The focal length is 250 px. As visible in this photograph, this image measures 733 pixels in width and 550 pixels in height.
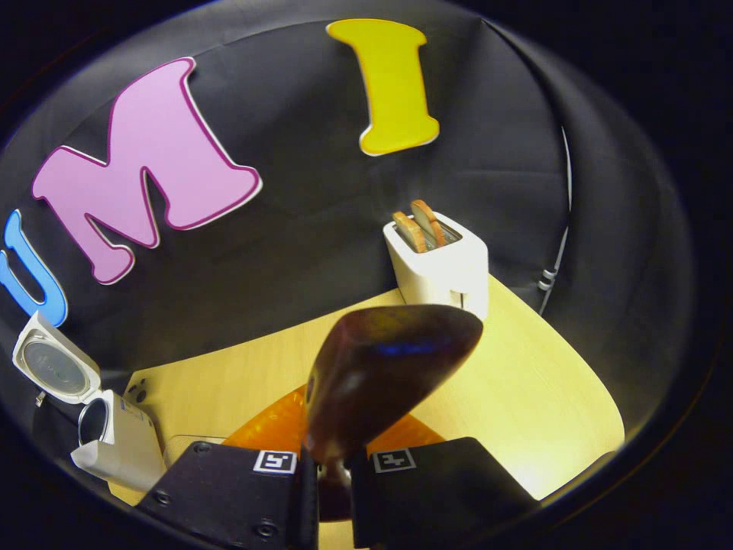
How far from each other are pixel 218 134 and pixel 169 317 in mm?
411

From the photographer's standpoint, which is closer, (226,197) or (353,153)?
(226,197)

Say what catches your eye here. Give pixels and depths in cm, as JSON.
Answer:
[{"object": "wooden spoon", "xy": [380, 381], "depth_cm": 4.8}, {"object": "toaster", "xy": [440, 259], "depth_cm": 33.8}]

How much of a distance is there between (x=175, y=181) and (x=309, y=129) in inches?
7.87

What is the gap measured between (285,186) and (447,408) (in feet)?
1.426

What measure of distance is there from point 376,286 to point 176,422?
0.598 metres

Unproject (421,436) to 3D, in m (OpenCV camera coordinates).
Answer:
(0.026, 0.073, 0.079)

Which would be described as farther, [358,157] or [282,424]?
[358,157]

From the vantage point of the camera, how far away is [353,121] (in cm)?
29.6

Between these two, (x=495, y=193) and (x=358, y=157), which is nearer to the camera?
(x=358, y=157)

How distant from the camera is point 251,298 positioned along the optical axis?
1.476ft

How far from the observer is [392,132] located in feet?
1.101

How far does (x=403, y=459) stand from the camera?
0.193ft

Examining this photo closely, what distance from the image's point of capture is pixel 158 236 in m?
0.265

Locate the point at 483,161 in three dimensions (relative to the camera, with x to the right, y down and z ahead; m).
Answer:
(0.243, -0.251, 0.403)

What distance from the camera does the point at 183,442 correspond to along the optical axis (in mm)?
278

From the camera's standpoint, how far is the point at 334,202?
15.33 inches

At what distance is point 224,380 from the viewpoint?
1.422 feet
